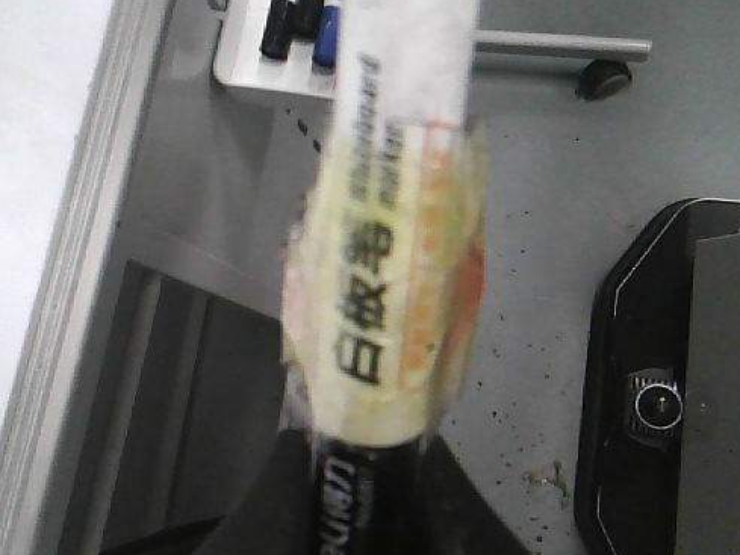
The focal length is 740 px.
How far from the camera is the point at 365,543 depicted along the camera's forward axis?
0.10 meters

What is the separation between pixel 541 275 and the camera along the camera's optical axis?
102.6 cm

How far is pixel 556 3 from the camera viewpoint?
1.09 m

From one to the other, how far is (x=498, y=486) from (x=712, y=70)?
63.4 cm

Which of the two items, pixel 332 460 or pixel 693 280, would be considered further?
pixel 693 280

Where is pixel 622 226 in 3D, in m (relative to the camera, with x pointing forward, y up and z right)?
(1.018, 0.070, 0.342)

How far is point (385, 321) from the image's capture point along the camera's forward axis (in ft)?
0.29

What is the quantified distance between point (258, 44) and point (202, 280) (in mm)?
136

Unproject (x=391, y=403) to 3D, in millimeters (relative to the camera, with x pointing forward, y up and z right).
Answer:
(92, -15, 3)

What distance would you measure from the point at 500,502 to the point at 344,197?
3.150 ft

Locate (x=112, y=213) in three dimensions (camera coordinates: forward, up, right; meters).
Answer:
(0.254, 0.022, -0.088)

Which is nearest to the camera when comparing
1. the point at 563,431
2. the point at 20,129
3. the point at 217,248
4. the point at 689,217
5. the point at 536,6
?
the point at 20,129

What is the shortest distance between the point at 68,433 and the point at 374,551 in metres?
0.18

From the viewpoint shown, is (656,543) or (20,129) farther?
(656,543)

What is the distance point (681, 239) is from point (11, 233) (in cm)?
80.1

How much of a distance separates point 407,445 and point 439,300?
0.02 meters

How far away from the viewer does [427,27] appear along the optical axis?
0.08 meters

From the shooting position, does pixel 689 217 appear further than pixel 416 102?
Yes

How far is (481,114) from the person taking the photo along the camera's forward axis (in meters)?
1.09

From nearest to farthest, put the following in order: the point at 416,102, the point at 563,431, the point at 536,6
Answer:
the point at 416,102, the point at 563,431, the point at 536,6

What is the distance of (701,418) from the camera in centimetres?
75.1

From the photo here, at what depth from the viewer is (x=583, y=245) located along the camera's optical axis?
1024 mm

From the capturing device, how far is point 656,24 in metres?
1.06
